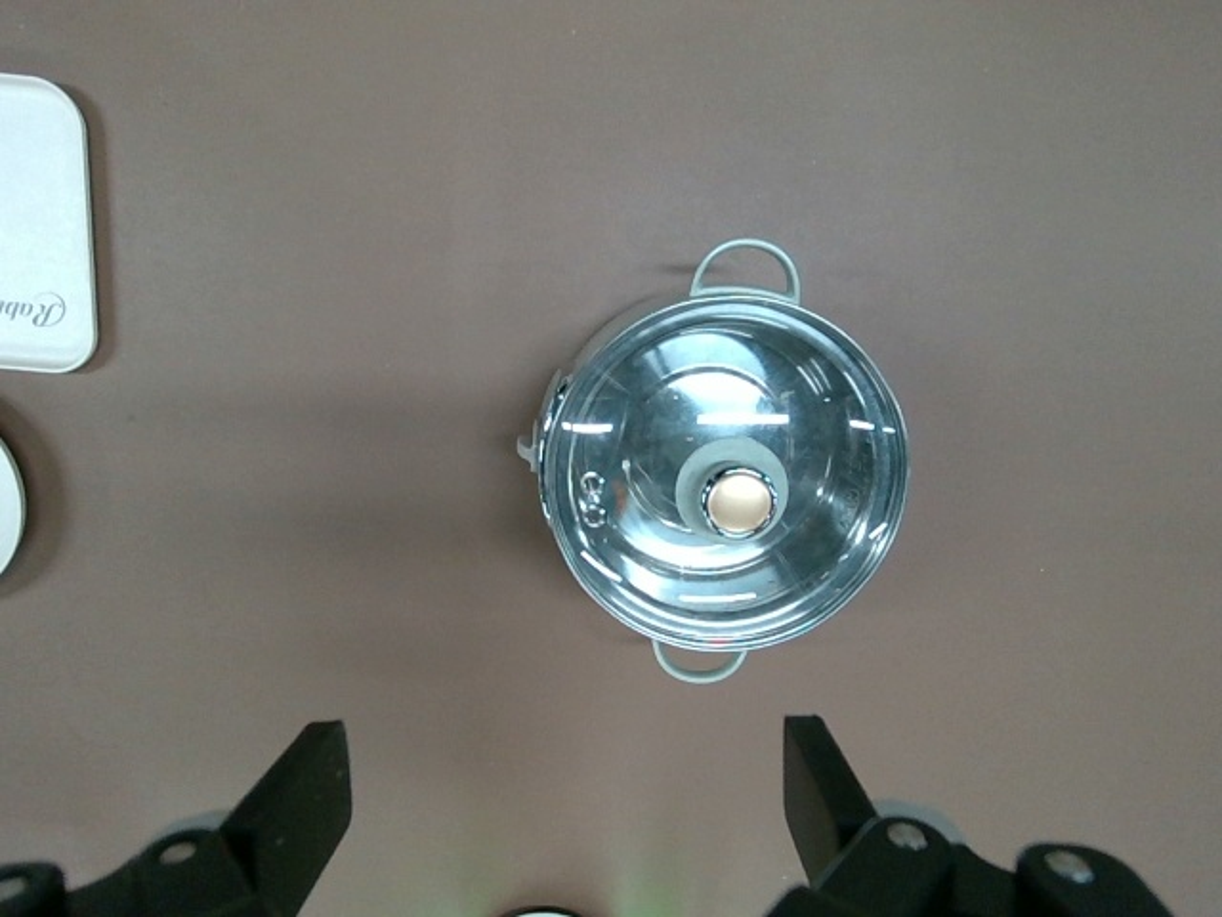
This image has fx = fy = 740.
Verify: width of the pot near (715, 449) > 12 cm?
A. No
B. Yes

B

